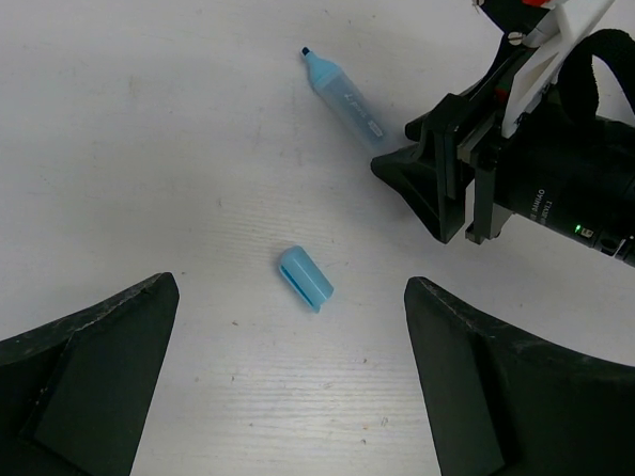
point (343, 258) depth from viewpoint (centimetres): 29.8
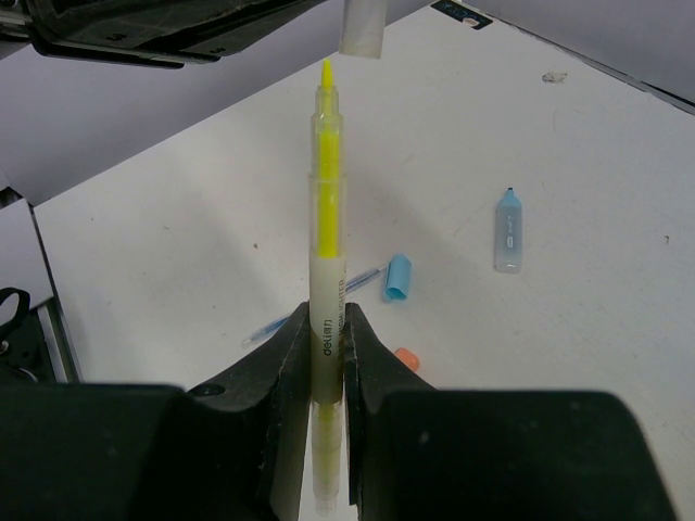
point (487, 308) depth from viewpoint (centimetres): 38.7
